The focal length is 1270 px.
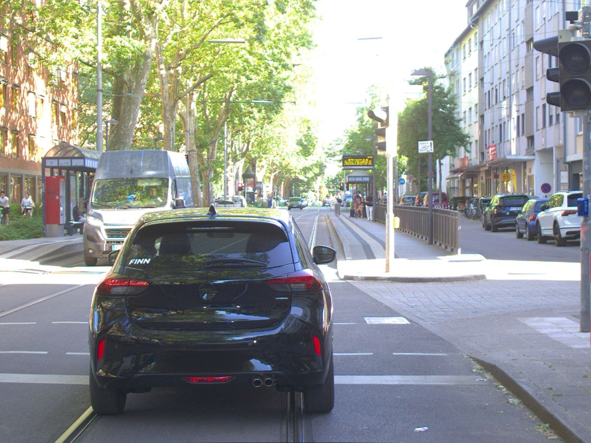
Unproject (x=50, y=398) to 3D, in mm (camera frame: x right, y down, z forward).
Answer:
(-1862, 1341, 9612)

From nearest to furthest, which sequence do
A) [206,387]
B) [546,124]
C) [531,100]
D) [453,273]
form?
[206,387] → [453,273] → [546,124] → [531,100]

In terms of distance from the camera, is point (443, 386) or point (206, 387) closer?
point (206, 387)

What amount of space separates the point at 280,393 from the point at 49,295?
11998 millimetres

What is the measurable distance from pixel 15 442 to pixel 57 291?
41.3 feet

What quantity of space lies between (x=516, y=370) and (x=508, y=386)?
355mm

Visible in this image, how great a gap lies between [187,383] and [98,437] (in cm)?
67

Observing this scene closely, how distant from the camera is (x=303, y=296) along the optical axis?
8.27 metres

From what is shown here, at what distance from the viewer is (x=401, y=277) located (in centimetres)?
2207

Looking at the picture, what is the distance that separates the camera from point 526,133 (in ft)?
263

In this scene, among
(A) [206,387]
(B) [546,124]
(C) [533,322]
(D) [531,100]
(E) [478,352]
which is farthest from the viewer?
(D) [531,100]

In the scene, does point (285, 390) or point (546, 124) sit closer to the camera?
point (285, 390)

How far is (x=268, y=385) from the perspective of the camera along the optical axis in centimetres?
825

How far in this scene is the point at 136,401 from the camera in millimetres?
8293

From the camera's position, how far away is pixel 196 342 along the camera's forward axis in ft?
26.3

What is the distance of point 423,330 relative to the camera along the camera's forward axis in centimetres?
1456

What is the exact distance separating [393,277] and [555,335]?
28.5ft

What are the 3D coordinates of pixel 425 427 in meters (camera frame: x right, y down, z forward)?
(0.85, 1.35, 8.33)

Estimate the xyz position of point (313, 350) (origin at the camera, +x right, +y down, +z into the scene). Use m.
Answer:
(0.12, 0.82, 8.16)

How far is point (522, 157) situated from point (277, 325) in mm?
68161

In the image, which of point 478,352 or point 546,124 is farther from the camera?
point 546,124

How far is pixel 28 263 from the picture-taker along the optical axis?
27433 millimetres

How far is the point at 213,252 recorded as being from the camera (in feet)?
27.6
